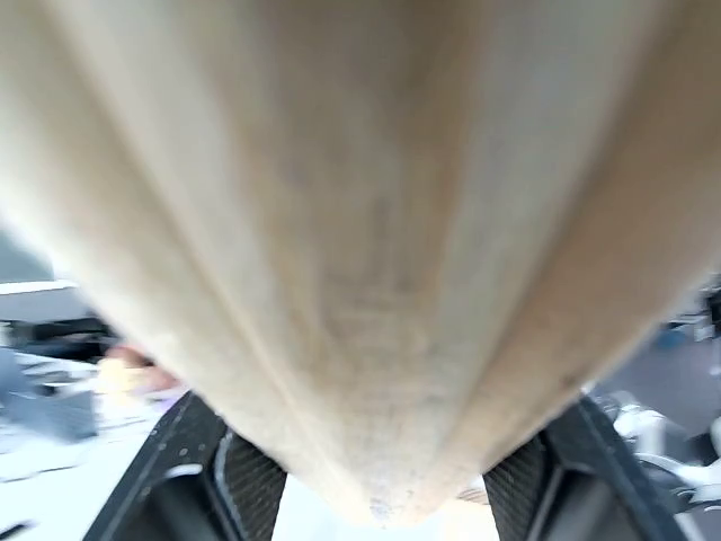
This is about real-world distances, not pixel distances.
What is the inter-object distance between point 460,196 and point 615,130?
1.7 centimetres

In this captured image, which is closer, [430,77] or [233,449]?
[430,77]

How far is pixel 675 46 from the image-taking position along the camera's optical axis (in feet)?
0.11

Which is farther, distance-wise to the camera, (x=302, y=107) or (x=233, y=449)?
(x=233, y=449)

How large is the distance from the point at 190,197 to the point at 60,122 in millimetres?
13

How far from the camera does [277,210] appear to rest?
39mm

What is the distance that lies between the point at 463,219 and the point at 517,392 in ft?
0.10

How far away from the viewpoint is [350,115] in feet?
0.12

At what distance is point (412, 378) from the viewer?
1.98 inches

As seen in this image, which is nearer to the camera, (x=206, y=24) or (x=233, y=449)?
(x=206, y=24)

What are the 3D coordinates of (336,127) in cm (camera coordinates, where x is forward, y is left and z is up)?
(3.6, 0.4, 1.7)

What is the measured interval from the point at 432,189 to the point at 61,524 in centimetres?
75.3

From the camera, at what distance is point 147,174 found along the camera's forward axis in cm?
3.9

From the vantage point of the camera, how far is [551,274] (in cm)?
4.2

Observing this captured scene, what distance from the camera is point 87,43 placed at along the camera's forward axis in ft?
0.11

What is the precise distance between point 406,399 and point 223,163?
4.1 centimetres

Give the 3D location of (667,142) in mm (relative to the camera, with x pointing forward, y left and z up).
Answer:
(36, -31, 16)

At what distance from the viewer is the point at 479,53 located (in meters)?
0.03

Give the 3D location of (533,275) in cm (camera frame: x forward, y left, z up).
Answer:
(4.2, -1.9, 0.2)

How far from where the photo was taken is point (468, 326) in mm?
45

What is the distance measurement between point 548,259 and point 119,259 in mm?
52
